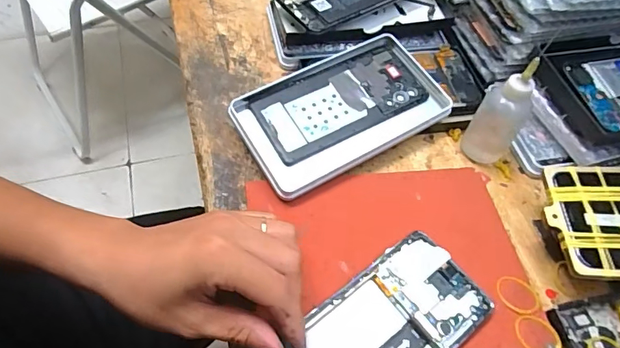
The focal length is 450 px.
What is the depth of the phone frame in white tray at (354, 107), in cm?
40.9
